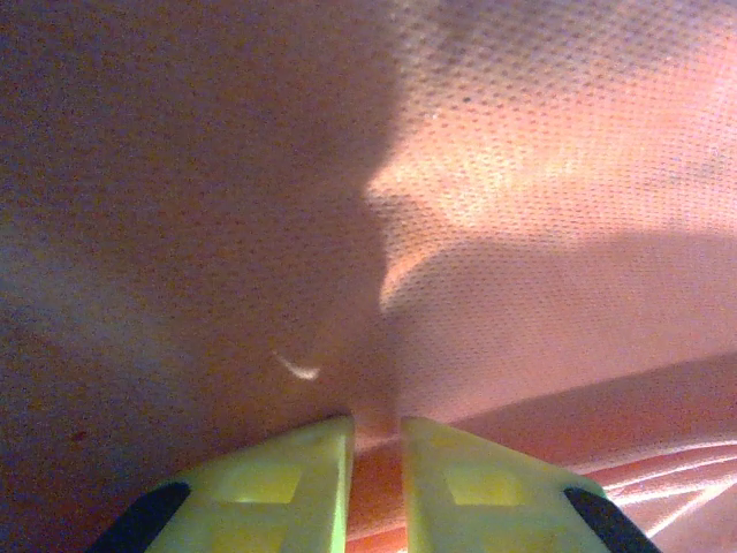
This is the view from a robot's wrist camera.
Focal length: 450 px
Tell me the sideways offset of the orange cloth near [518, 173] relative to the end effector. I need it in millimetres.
25 millimetres right to line up with the orange cloth near [518, 173].

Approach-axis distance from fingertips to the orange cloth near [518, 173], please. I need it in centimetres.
It's 1.0 centimetres.

